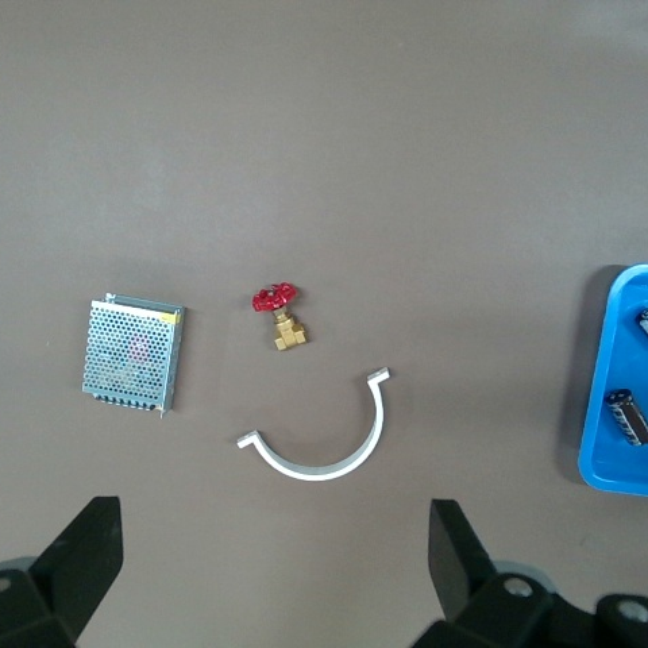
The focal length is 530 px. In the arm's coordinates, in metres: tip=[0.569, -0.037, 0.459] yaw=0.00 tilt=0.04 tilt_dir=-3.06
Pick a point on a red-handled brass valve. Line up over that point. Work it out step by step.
Red-handled brass valve: at (272, 300)
Where the gripper would land: (316, 346)
Gap right in the picture ≈ -0.047 m
Gap up in the picture ≈ 0.057 m
Picture right, in the arm's axes = (cos(yaw), sin(yaw)) = (cos(0.00), sin(0.00)) = (1.000, 0.000)
Picture up, in the arm's axes = (-sin(yaw), cos(yaw)) = (0.000, 1.000)
Move = gap right × picture right + gap up × picture up = -0.047 × (1.000, 0.000) + 0.057 × (0.000, 1.000) = (-0.047, 0.057) m
Target = tip + move = (0.569, -0.037) + (-0.047, 0.057) = (0.522, 0.020) m
Distance to move = √((-0.047)² + 0.057²) = 0.074 m
Already lined up (within 0.02 m)? 0.074 ≥ 0.02, so no
